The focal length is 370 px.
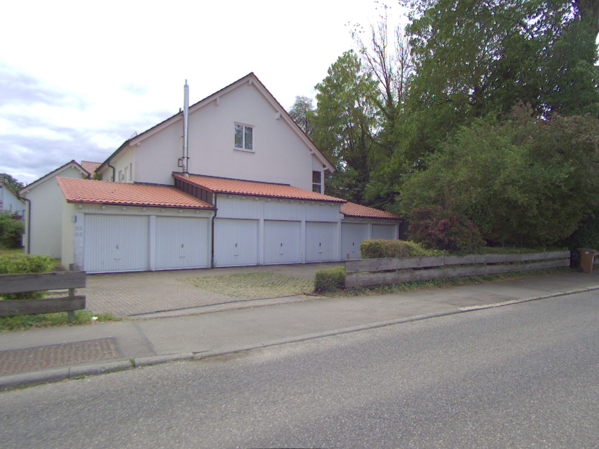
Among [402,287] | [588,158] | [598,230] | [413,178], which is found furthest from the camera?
[598,230]

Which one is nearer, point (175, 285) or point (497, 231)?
point (175, 285)

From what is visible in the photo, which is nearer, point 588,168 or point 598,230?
point 588,168

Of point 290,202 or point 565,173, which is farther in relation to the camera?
point 290,202

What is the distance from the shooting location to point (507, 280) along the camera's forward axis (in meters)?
11.1

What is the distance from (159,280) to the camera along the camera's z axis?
10.9m

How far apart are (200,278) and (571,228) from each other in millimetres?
15869

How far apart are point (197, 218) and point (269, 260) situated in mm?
4056

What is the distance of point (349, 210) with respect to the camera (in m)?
20.5

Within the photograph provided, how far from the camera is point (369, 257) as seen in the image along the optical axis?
9249mm

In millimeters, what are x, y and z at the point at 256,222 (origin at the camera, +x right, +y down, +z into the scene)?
(-2052, -101, 17384)

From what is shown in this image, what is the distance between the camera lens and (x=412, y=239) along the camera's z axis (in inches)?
418

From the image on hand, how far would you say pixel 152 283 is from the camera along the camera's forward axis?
33.7 ft

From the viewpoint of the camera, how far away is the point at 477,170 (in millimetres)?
11806

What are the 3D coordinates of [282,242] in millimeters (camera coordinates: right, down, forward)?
(-888, 871, 18371)

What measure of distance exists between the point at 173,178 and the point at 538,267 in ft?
56.1

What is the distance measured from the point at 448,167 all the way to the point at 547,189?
4.84 m

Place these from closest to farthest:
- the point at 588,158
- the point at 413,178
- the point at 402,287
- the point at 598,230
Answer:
1. the point at 402,287
2. the point at 413,178
3. the point at 588,158
4. the point at 598,230

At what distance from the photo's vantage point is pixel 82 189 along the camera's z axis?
1356 cm

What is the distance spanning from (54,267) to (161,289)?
3.82 metres

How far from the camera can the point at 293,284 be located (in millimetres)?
10232

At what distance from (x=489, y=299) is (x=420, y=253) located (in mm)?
2388

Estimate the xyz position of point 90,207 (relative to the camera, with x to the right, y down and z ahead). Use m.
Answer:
(-7.53, -0.58, 13.09)
